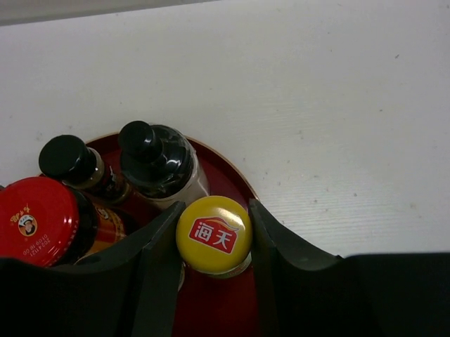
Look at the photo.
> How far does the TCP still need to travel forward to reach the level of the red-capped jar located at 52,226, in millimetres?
6
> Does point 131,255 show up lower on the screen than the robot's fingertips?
yes
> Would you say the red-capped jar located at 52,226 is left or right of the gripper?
left
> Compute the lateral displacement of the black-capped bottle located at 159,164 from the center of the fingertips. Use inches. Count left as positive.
1.7
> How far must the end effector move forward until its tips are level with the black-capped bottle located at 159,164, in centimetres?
5.5
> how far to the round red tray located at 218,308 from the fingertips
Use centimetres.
17.6
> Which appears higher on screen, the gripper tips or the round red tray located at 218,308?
the gripper tips
